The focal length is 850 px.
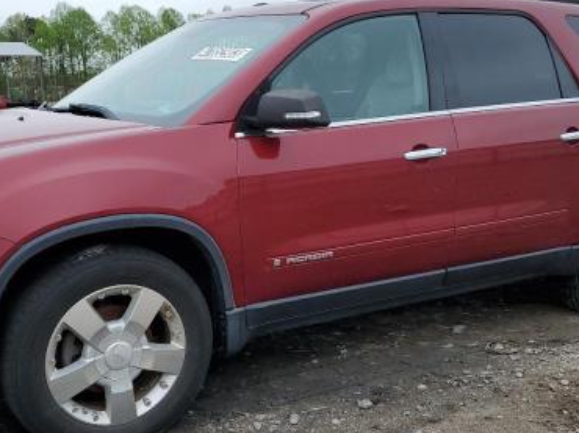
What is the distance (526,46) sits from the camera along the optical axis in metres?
4.78

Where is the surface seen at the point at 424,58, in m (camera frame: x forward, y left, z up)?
(4.31, -0.68, 0.79)

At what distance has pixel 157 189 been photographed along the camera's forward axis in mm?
3354

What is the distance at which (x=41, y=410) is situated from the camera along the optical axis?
3170 millimetres

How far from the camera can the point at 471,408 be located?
3803 millimetres

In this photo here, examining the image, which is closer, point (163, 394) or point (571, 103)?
point (163, 394)

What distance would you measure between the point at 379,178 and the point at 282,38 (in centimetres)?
78

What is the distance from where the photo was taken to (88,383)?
3252mm

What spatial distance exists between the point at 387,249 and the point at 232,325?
2.84 feet

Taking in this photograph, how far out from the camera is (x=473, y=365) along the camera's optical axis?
4.38 meters

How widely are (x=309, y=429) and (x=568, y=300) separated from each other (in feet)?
7.68

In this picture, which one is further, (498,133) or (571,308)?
(571,308)

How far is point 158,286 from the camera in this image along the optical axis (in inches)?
132

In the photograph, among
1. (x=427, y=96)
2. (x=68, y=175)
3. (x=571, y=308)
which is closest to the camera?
(x=68, y=175)

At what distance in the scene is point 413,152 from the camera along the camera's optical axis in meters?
4.05

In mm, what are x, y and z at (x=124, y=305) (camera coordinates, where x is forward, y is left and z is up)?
(3362, 659, -356)

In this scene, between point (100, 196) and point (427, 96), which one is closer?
point (100, 196)

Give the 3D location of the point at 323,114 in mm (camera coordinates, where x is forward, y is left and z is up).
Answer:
(3637, -142, 430)

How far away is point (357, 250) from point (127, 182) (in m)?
1.16

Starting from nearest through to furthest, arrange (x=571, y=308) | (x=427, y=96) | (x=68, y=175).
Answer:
(x=68, y=175) < (x=427, y=96) < (x=571, y=308)

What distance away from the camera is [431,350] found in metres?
4.61

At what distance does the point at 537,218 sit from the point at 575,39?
1.12 meters

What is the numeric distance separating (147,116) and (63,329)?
3.46 ft
